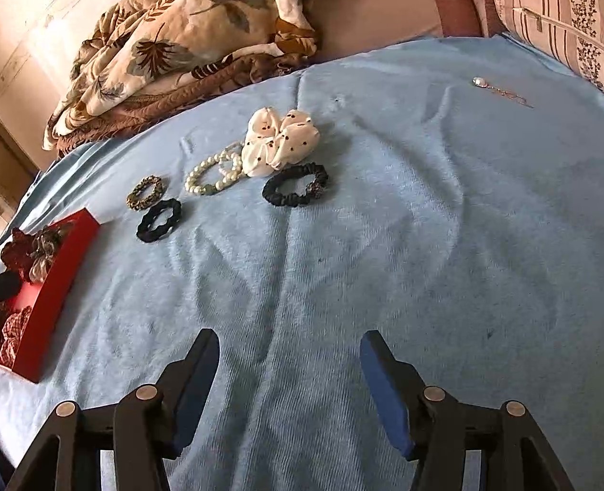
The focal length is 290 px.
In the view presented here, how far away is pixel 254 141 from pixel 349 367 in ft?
0.729

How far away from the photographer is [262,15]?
41.0 centimetres

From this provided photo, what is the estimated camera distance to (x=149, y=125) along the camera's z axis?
1.812 feet

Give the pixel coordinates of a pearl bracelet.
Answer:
(214,173)

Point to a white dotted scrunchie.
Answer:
[280,141]

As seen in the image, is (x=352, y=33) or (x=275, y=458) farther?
(x=352, y=33)

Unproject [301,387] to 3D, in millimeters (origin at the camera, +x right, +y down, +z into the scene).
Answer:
(0, 76, 144)

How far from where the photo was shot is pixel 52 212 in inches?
17.41

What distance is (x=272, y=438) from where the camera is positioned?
12.9cm

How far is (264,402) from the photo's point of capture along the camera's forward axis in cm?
14.4

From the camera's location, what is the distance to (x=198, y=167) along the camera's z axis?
0.324m

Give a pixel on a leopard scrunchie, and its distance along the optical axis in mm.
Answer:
(145, 192), 347 mm

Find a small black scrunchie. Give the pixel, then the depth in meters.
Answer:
(295, 185), 0.255 meters

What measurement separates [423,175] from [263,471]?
0.228 metres

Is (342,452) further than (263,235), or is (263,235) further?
(263,235)

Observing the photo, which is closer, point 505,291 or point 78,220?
point 505,291

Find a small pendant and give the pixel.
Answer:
(480,82)

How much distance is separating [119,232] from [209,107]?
0.289 m

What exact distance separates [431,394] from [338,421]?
0.073m

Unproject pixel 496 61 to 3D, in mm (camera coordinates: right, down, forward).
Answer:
(302, -285, 311)

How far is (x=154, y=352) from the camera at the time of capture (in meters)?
0.184

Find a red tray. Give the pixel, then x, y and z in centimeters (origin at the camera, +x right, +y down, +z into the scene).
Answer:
(55,282), at (-28.7, 4.0, 25.2)

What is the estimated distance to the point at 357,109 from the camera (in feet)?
1.008
